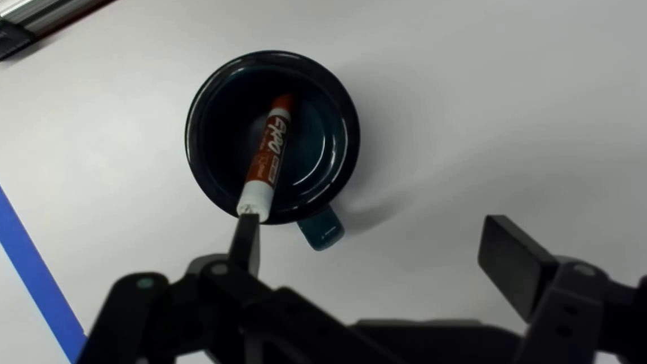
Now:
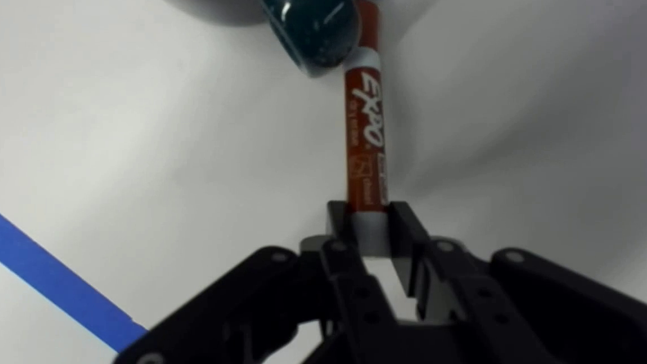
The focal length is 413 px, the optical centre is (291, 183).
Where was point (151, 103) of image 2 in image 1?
[153, 200]
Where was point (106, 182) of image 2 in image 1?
[106, 237]
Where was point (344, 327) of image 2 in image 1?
on the gripper
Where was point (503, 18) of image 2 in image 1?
[374, 222]
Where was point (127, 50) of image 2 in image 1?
[151, 166]
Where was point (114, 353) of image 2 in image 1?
[62, 352]
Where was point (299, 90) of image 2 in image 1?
hidden
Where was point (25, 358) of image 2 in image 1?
out of view
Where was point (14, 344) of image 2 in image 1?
out of view
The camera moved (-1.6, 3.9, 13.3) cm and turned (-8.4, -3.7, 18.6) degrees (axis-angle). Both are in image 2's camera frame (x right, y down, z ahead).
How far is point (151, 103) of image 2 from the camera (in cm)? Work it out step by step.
In image 1: (153, 200)
Lens distortion: small
With the camera's turn undone = (153, 200) rotated by (8.4, 3.7, -18.6) degrees = (185, 179)
Shift in y = 179 - 103 = 76 px
Pixels from centre = 179 - 183 = -4 px
Depth = (focal length × move down - pixels from centre × move ahead) / shift = (413 × 3.9 - (-4) × 13.3) / 76 = (1610.7 - (-53.2)) / 76 = 1663.9 / 76 = 21.9 cm
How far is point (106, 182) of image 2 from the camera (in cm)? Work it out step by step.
In image 1: (106, 237)
Lens distortion: small
With the camera's turn undone = (106, 237) rotated by (8.4, 3.7, -18.6) degrees = (156, 226)
Shift in x = 156 - 106 = 50 px
Pixels from centre = 156 - 291 = -135 px
Depth = (focal length × move right - pixels from centre × move ahead) / shift = (413 × (-1.6) - (-135) × 13.3) / 50 = (-660.8 - (-1795.5)) / 50 = 1134.7 / 50 = 22.7 cm
